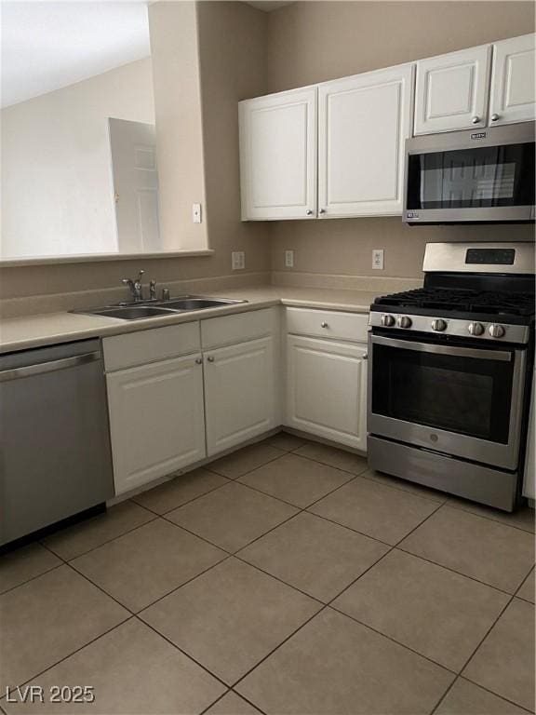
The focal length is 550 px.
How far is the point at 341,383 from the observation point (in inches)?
114

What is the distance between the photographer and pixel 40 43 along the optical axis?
160 inches

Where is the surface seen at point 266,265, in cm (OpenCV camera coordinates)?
(-1, -63, 382)

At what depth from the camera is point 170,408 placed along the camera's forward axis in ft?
8.52

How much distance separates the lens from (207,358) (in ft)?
8.96

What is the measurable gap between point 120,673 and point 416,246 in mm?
2465

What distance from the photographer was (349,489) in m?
2.64

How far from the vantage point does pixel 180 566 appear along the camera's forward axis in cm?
208

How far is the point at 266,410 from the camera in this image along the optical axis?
314cm

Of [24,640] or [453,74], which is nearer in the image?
[24,640]

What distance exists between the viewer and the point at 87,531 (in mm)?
2328

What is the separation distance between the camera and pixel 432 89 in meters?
2.55

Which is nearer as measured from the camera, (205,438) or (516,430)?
(516,430)

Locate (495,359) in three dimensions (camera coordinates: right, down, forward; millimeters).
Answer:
(928, 9, 2260)

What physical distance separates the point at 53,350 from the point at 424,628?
1.63 metres

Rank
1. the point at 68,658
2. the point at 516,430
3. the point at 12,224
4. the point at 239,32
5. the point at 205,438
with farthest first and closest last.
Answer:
the point at 12,224 → the point at 239,32 → the point at 205,438 → the point at 516,430 → the point at 68,658

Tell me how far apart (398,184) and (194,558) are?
6.50ft

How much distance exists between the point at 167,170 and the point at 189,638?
2.74 meters

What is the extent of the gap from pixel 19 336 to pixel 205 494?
1113mm

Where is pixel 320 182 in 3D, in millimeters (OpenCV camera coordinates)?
(290, -969, 3059)

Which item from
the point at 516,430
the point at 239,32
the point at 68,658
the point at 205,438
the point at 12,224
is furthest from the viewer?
the point at 12,224

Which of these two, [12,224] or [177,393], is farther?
[12,224]

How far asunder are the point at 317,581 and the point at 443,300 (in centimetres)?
130
